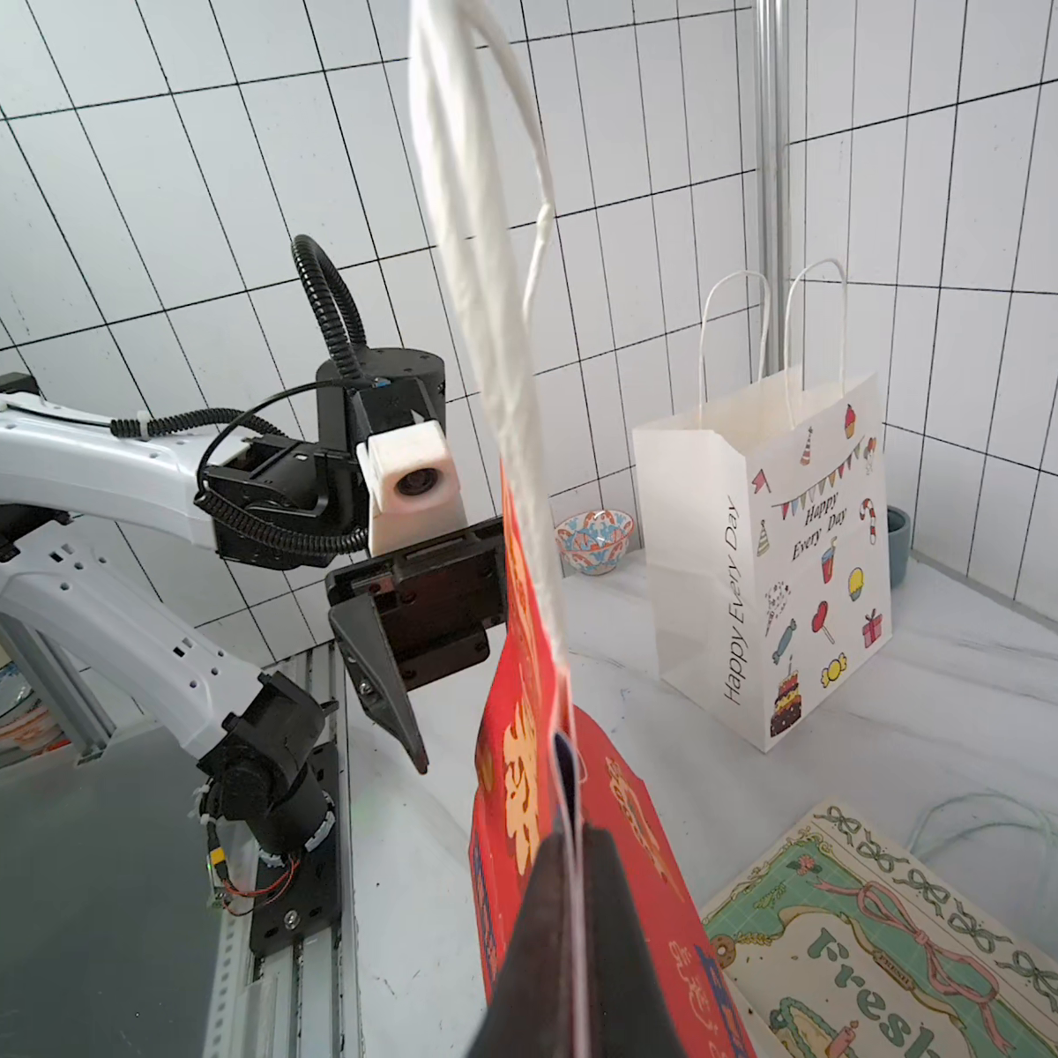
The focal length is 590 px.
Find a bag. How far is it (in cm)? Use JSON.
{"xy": [758, 472], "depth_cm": 43.0}
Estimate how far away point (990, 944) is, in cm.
37.5
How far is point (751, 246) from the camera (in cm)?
82.4
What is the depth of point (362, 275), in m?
0.659
